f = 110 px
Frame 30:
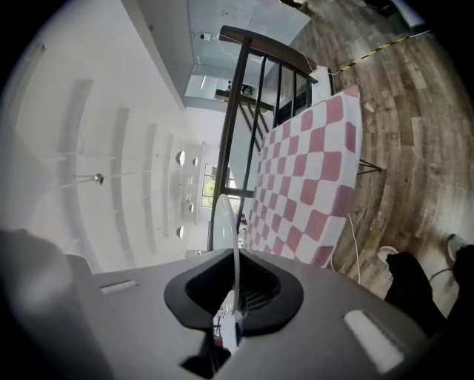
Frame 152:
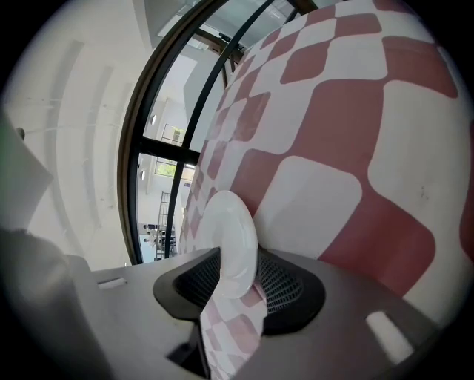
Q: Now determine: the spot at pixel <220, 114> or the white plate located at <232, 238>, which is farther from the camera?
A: the spot at pixel <220, 114>
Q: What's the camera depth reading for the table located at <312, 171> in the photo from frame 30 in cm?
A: around 33.3 cm
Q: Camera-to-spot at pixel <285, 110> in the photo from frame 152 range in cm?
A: around 10.3 cm
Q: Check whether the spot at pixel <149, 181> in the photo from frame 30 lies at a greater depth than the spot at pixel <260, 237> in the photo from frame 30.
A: yep
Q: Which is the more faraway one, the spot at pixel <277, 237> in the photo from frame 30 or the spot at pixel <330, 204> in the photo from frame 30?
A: the spot at pixel <277, 237> in the photo from frame 30
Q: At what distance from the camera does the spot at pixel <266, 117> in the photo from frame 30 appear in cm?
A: around 220.3 cm
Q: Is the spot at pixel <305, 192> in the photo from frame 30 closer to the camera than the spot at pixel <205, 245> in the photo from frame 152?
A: nope
